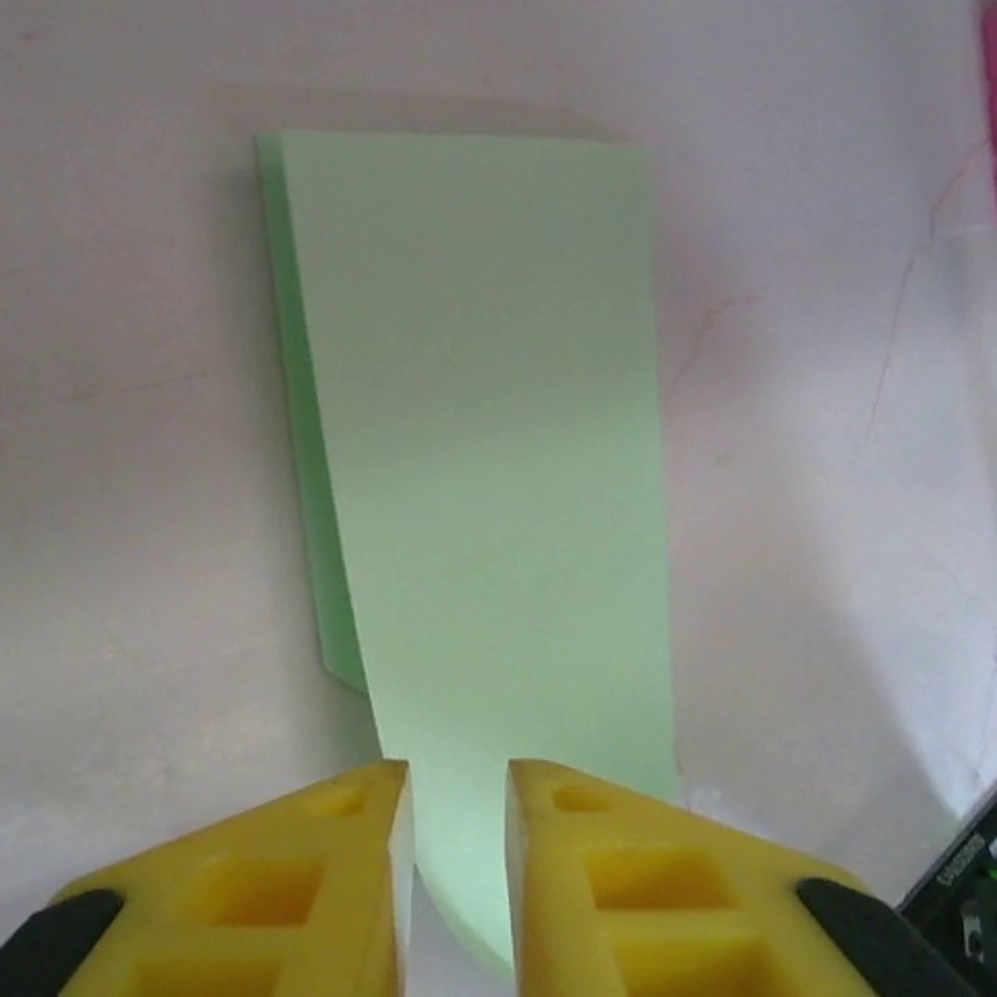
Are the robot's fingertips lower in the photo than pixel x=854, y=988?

No.

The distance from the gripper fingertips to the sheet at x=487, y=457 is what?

9.7cm.

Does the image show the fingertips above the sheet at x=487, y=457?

No.

